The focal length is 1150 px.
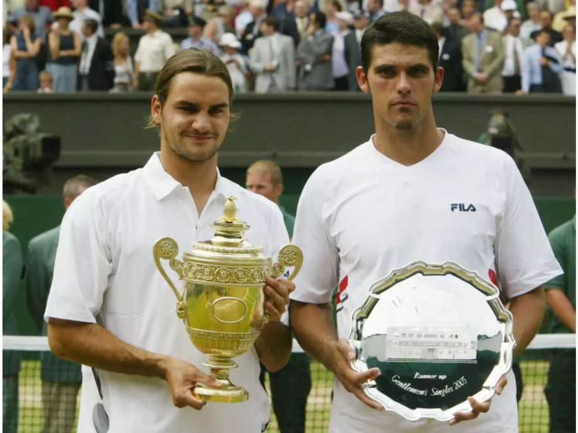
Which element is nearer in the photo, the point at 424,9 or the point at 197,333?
the point at 197,333

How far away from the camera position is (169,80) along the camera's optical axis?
11.6 ft

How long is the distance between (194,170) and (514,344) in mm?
1123

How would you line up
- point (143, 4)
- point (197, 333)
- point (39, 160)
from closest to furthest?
point (197, 333), point (39, 160), point (143, 4)

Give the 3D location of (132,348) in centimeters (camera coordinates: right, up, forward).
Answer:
(-46, -39, 340)

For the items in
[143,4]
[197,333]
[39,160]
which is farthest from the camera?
[143,4]

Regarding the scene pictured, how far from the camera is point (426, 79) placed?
3543 mm

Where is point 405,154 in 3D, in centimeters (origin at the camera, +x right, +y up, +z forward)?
(37, 20, 366)

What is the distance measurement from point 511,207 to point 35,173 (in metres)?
10.9

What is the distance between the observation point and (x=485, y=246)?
3.56 metres

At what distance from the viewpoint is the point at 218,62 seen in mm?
3561

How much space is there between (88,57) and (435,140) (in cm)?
1177

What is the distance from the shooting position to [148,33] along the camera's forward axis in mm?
15008

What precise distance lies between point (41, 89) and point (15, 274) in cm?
814

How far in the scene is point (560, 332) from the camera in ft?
23.5

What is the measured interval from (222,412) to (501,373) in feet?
2.80

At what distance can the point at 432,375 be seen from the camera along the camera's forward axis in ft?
11.0

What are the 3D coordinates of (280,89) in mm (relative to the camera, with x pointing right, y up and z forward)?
(-115, 1669, 15070)

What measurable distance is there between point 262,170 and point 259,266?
415 centimetres

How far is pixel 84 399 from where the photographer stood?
3629mm

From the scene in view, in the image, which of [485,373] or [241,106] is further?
[241,106]

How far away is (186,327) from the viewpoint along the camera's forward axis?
3.35 meters

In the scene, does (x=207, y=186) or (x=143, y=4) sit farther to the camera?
(x=143, y=4)
